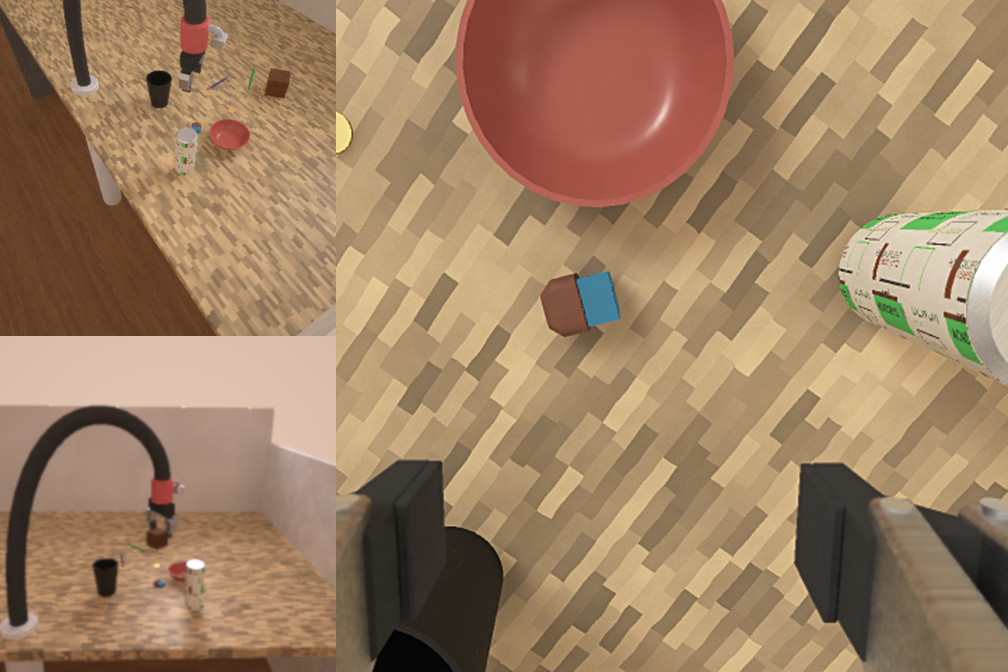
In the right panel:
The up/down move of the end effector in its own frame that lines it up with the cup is 4.1 inches down.
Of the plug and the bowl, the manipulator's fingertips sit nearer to the plug.
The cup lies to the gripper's left.
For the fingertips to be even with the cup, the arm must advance 4.9 inches.
